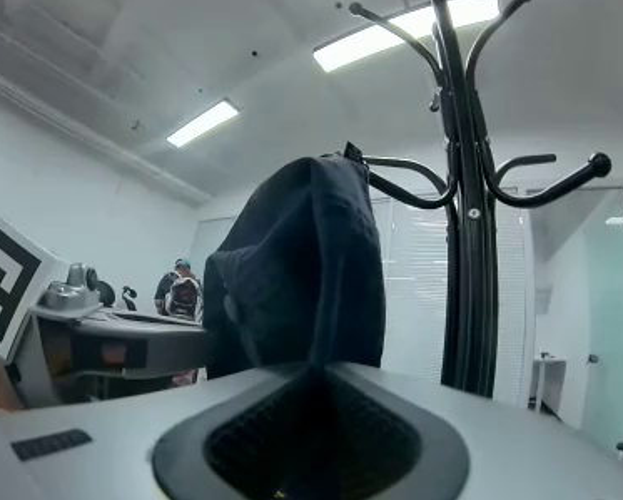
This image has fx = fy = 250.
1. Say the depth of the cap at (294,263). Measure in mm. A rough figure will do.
roughly 125 millimeters
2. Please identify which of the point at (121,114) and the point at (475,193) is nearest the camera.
the point at (475,193)
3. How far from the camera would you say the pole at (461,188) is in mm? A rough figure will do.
roughly 237 millimeters
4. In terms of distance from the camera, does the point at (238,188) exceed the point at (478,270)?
yes
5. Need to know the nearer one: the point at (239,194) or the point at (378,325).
the point at (378,325)
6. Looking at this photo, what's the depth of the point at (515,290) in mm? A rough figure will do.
roughly 1479 millimeters
